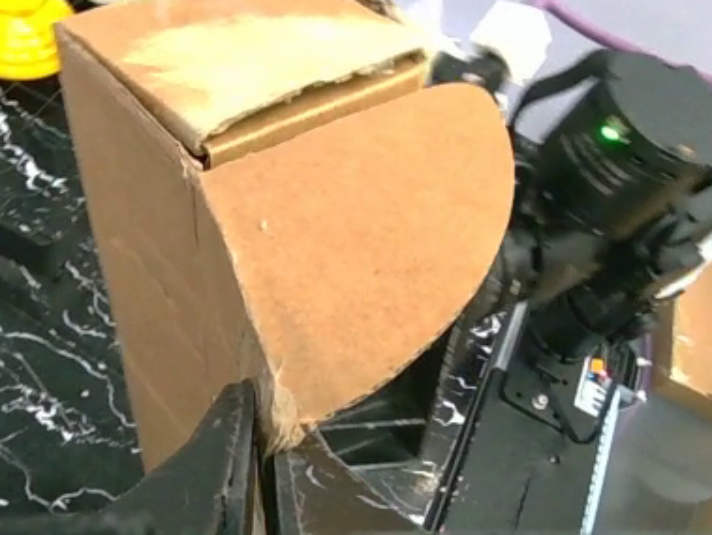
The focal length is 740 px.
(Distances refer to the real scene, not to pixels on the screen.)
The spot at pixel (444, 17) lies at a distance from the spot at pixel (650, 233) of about 575 mm.
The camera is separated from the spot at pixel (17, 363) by 549 mm.
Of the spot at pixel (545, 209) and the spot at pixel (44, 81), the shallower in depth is the spot at pixel (545, 209).
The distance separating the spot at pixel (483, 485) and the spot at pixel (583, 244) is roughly 357 mm.
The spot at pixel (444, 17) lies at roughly 887 mm from the camera.
